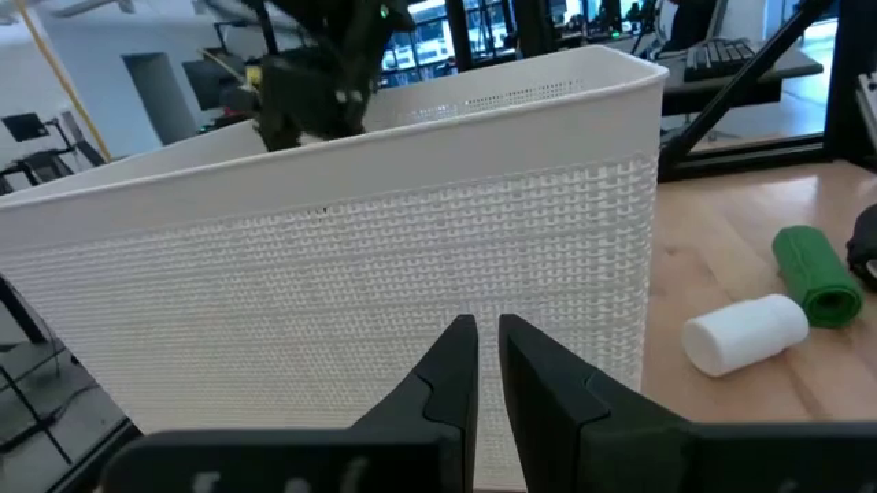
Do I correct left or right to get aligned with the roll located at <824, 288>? It's right for the roll located at <824, 288>.
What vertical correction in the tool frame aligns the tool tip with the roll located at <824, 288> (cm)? The gripper should go 7.4 cm down.
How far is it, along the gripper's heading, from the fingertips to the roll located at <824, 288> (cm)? Roughly 18.5 cm.
